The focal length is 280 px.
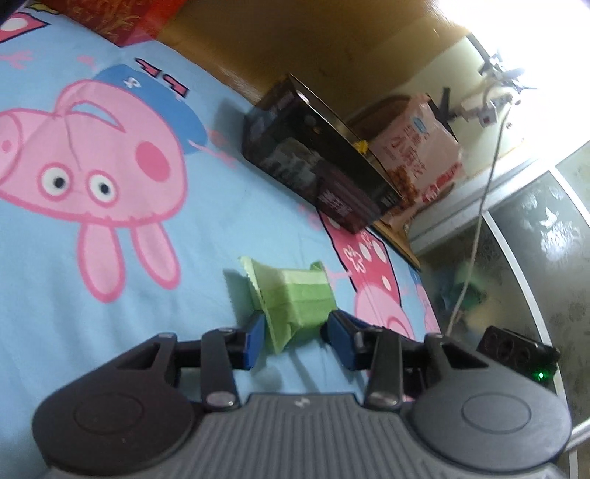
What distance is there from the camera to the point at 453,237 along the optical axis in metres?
0.695

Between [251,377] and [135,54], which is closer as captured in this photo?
[251,377]

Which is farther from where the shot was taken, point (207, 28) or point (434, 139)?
point (434, 139)

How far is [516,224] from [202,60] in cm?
78.4

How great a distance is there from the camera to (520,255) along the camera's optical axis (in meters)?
0.538

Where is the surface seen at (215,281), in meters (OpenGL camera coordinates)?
(-0.050, -0.016, -0.155)

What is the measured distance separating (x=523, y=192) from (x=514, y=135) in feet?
0.524

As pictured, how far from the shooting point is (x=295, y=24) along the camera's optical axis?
299mm

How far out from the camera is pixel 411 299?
1.465 ft

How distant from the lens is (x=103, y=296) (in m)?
0.097

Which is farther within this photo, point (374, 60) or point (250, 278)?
point (374, 60)

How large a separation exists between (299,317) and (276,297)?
0.017 metres

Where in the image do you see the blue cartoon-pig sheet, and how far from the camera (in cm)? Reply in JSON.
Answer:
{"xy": [110, 258], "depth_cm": 10.8}

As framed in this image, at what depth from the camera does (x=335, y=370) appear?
0.198 m

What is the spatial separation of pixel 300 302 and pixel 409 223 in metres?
0.653

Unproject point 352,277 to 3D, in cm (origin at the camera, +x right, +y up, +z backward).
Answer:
(5.6, -2.7, -30.1)

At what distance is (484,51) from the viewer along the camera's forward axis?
0.338 metres

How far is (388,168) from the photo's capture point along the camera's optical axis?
460 mm

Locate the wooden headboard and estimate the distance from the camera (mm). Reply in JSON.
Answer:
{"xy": [295, 37], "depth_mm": 318}
